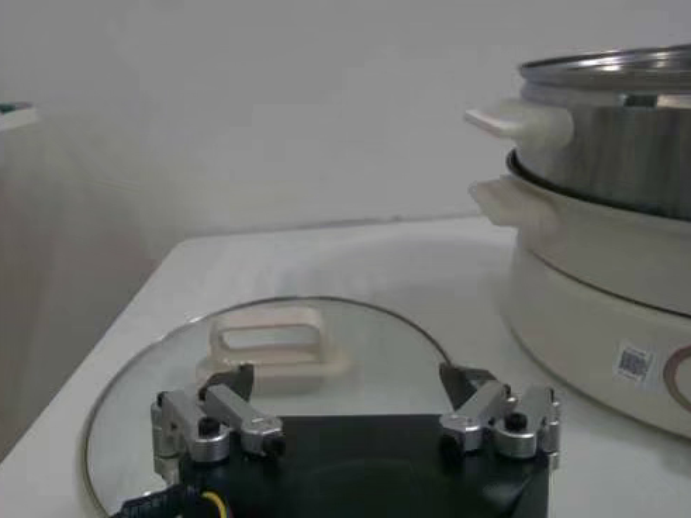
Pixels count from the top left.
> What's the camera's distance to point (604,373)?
Approx. 31.0 cm.
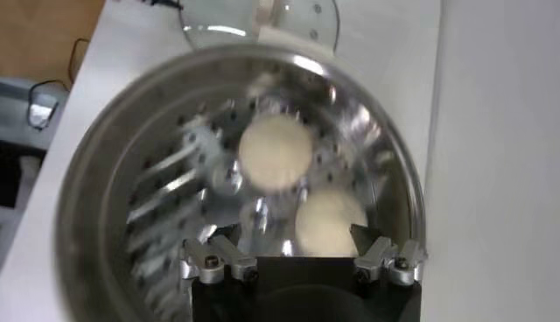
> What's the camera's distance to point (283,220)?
Approx. 30.2 cm.
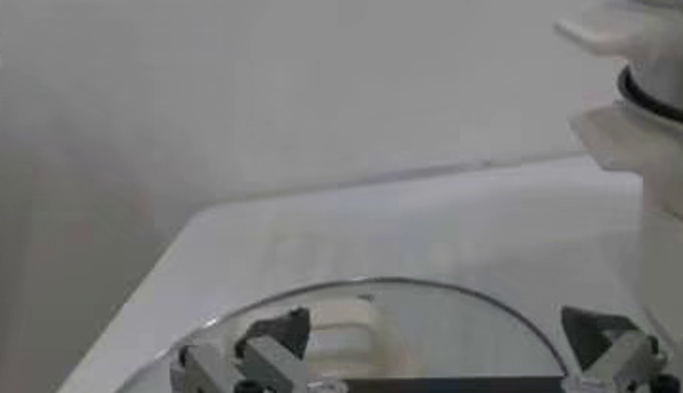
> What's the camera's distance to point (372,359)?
Approx. 33.6 cm.
